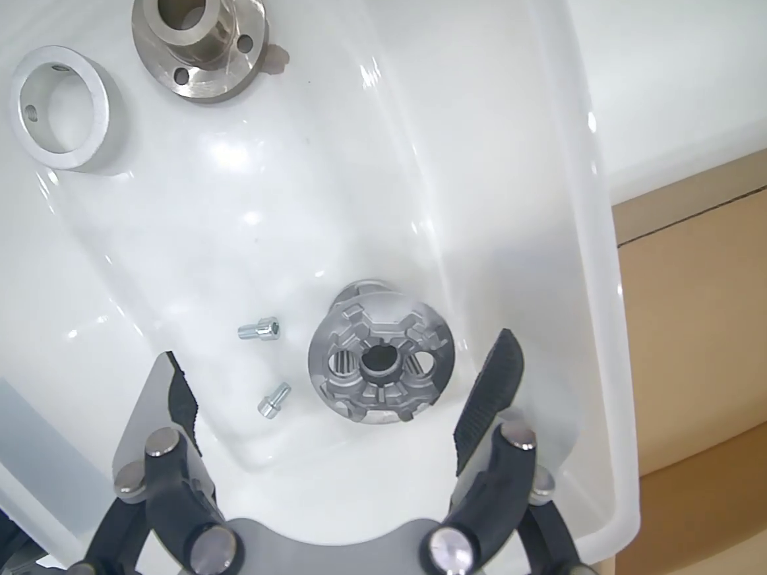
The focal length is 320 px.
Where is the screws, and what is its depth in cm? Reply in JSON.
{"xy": [260, 330], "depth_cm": 18.1}
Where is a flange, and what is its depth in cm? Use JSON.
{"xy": [198, 35], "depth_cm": 11.5}
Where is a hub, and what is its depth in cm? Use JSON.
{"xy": [382, 360], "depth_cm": 11.1}
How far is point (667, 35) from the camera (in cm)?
12.9
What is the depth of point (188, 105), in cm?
14.3
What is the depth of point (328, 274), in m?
0.176
